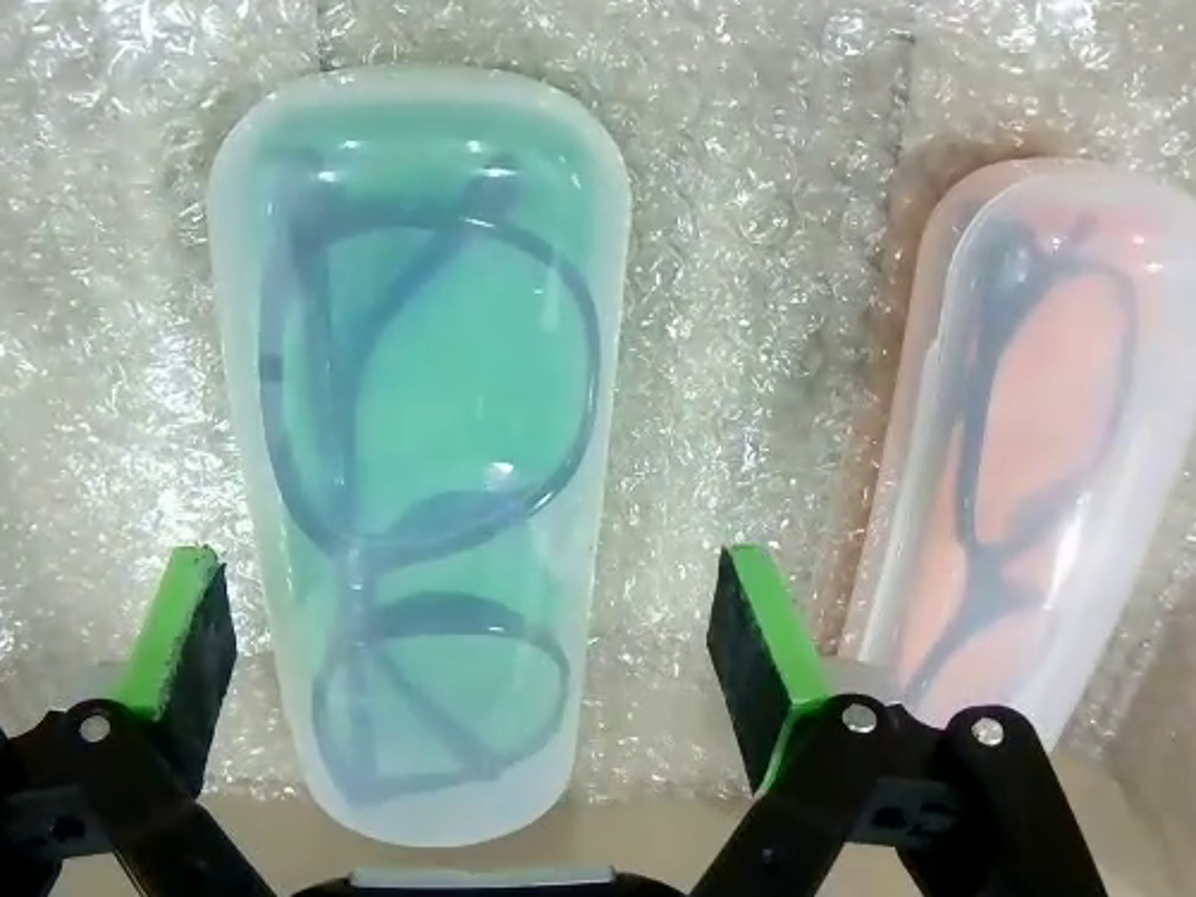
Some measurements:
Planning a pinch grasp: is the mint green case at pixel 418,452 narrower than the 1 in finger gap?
no
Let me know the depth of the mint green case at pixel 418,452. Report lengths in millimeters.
132 mm
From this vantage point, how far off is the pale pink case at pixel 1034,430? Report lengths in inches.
5.2 in
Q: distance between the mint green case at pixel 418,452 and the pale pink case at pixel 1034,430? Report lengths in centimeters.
10.6 cm
